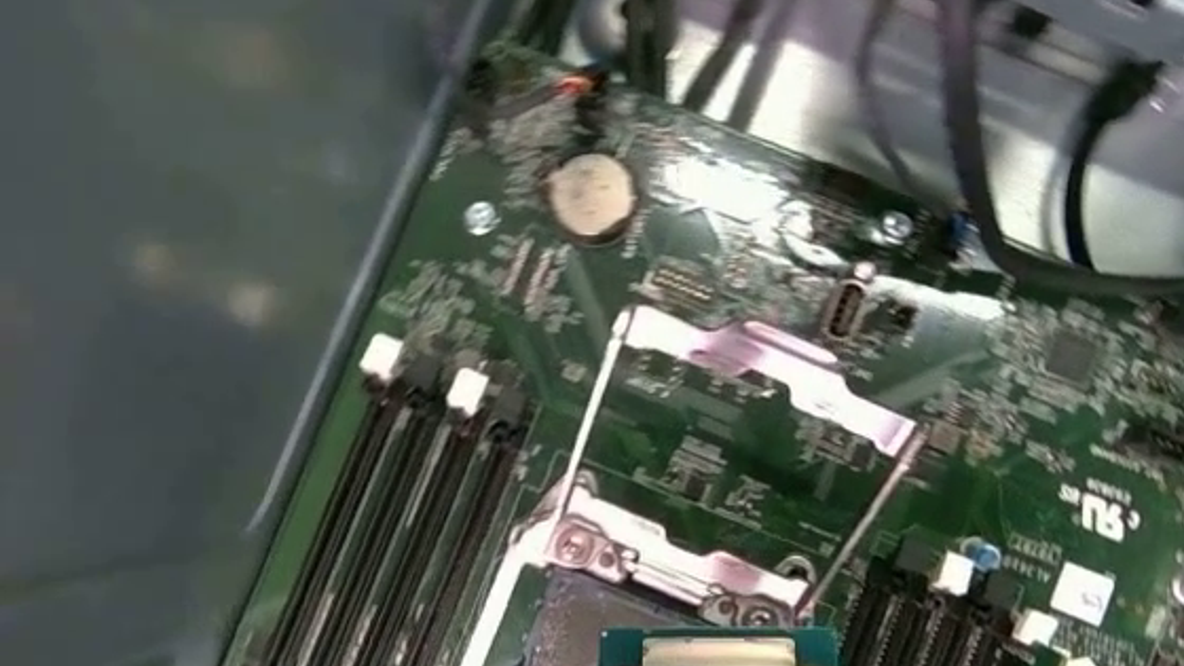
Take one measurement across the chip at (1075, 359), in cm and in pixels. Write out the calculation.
Physical size ≈ 1.3 cm
Edges: (1047, 345), (1094, 369)
Size in pixels = √((1094 - 1047)² + (369 - 345)²) = 53 px
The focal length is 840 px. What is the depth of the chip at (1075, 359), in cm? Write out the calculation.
Distance = focal length · physical size / size in pixels = 840 · 1.3 / 53 = 20.6 cm
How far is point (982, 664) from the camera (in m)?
0.193
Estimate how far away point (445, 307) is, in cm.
20.3
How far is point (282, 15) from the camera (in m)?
0.132
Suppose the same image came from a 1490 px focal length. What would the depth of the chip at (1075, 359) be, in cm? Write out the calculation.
Distance = focal length · physical size / size in pixels = 1490 · 1.3 / 53 = 36.5 cm
